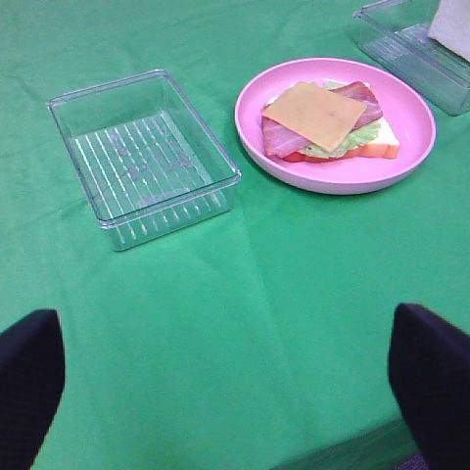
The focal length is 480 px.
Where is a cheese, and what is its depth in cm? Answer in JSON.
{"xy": [321, 115], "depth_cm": 51.9}
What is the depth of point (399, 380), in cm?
11.6
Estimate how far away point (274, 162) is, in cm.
50.5
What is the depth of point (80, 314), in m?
0.398
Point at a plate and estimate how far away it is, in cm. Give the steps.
Position in the image: (356, 175)
Opposite edges: (236, 126), (435, 126)
Size in the image = 435 − 236 = 199 px
True size ≈ 20.8 cm
Distance from the camera = focal length × true size ÷ size in the image = 480 × 20.8 ÷ 199 = 50.2 cm
